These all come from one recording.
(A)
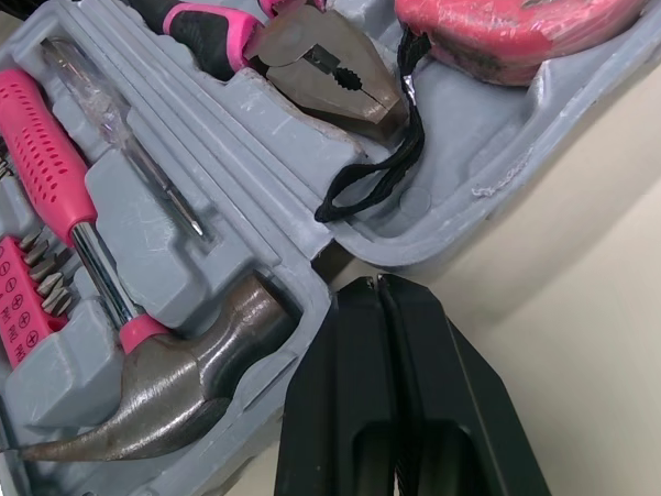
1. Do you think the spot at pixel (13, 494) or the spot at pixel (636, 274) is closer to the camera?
the spot at pixel (636, 274)
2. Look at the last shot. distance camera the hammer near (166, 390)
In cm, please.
approximately 10cm
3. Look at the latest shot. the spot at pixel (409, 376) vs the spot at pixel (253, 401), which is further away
the spot at pixel (253, 401)
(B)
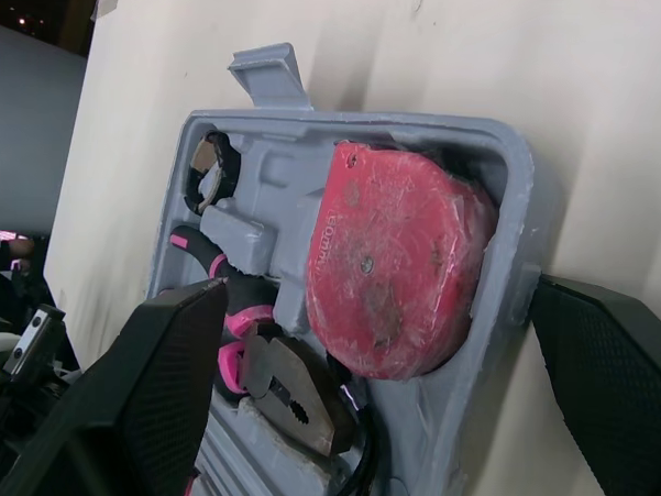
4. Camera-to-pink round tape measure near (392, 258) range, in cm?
approximately 10cm
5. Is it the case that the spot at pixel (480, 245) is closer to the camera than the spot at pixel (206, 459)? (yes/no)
yes
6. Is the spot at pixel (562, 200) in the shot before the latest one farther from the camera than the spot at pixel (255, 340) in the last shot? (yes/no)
no
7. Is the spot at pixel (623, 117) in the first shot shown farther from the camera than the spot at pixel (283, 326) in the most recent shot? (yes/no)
no
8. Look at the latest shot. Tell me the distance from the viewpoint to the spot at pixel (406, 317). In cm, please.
approximately 10cm
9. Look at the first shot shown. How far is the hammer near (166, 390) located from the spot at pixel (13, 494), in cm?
approximately 5cm
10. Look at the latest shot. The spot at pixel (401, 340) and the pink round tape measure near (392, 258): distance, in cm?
approximately 2cm
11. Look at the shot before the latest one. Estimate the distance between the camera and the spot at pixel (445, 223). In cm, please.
approximately 9cm
